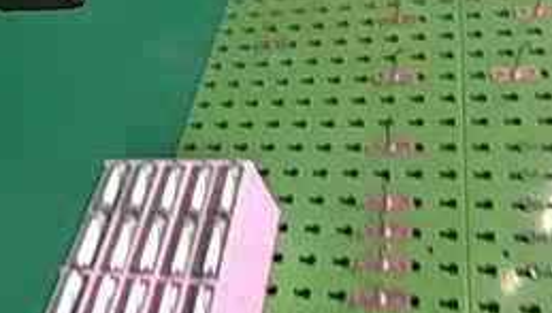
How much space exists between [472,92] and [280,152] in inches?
13.24

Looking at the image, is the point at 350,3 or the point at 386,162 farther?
the point at 350,3

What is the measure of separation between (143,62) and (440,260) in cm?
54.6

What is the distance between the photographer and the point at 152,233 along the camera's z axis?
0.57 metres

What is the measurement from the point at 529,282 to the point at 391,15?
22.19 inches

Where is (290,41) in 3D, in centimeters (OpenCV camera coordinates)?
(3.1, -23.0, 93.6)

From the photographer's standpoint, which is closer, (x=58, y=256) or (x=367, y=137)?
(x=58, y=256)

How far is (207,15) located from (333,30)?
0.26 meters

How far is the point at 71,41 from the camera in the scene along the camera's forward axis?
61.3 cm

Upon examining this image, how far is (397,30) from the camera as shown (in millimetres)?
877

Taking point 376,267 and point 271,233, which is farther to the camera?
point 271,233

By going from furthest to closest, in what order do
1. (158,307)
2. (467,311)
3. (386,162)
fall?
(386,162) → (467,311) → (158,307)

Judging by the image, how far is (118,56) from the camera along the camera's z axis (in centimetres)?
70.2

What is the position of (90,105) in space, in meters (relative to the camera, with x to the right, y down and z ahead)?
(-0.251, -0.069, 0.646)

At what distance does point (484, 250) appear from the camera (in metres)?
0.60

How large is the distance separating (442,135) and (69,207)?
0.55 meters

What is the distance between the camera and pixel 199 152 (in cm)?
83.5

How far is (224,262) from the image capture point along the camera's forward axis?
1.742 ft

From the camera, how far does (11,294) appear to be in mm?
522

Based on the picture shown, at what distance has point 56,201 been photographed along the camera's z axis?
588mm

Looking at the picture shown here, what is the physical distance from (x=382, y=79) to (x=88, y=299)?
57.6cm

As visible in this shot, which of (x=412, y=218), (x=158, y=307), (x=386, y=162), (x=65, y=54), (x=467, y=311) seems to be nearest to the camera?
(x=158, y=307)

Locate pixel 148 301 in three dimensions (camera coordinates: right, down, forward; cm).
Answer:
(-14.6, 16.7, 52.9)
